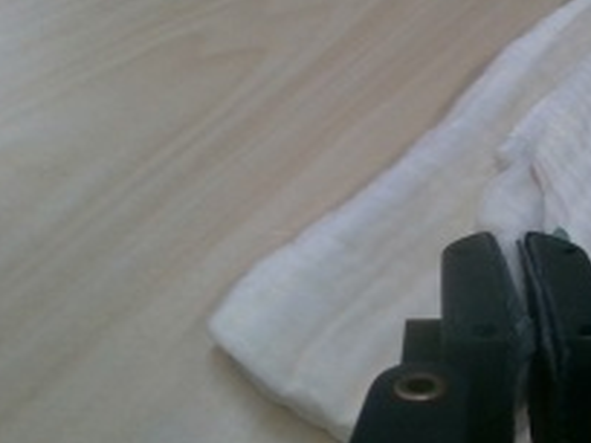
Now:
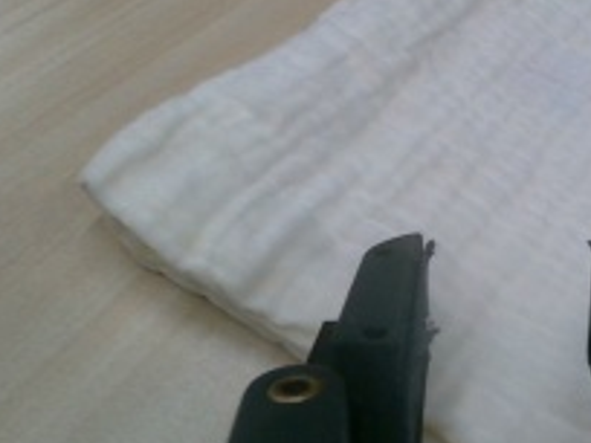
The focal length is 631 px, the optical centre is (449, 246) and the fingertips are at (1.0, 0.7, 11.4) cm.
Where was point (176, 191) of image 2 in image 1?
[278, 322]
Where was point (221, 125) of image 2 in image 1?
[316, 259]
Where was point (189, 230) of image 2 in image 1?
[290, 357]
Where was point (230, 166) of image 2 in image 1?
[325, 295]
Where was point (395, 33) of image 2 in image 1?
[472, 158]
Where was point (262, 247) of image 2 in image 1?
[353, 366]
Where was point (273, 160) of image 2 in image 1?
[363, 286]
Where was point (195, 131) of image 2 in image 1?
[294, 267]
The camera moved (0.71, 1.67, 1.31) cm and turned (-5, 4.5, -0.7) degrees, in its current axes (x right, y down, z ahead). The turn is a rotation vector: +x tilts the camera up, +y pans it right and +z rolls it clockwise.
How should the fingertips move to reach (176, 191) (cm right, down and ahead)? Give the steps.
Match in image 1: (278, 322)
Lens distortion: small
Corrected for the turn = (278, 322) rotated by (5, -4.5, 0.7) degrees = (224, 265)
Parallax in y = 265 - 191 = 74 px
Pixels from centre = 265 - 246 = 19 px
Depth = (focal length * move down - pixels from centre * move ahead) / parallax = (631 * 1.67 - 19 * 1.31) / 74 = (1053.77 - 24.89) / 74 = 1028.88 / 74 = 13.9 cm
Right of the camera = (x - centre x) * depth / focal length = (176 - 449) * 13.9 / 631 = -6.0 cm
Down from the camera = (y - centre y) * depth / focal length = (191 - 246) * 13.9 / 631 = -1.2 cm
Offset = (right, down, depth) - fingertips = (-6.0, -1.2, 13.9) - (1.0, 0.7, 11.4) = (-7.0, -1.9, 2.5) cm
Would closing now pinch that exact spot? no
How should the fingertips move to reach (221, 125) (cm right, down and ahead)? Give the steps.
Match in image 1: (316, 259)
Lens distortion: small
Corrected for the turn = (316, 259) rotated by (5, -4.5, 0.7) degrees = (263, 202)
Parallax in y = 202 - 125 = 77 px
Pixels from centre = 202 - 246 = -44 px
Depth = (focal length * move down - pixels from centre * move ahead) / parallax = (631 * 1.67 - (-44) * 1.31) / 77 = (1053.77 - (-57.64)) / 77 = 1111.41 / 77 = 14.4 cm
Right of the camera = (x - centre x) * depth / focal length = (221 - 449) * 14.4 / 631 = -5.2 cm
Down from the camera = (y - centre y) * depth / focal length = (125 - 246) * 14.4 / 631 = -2.8 cm
Offset = (right, down, depth) - fingertips = (-5.2, -2.8, 14.4) - (1.0, 0.7, 11.4) = (-6.2, -3.5, 3.0) cm
Would closing now pinch that exact spot? no
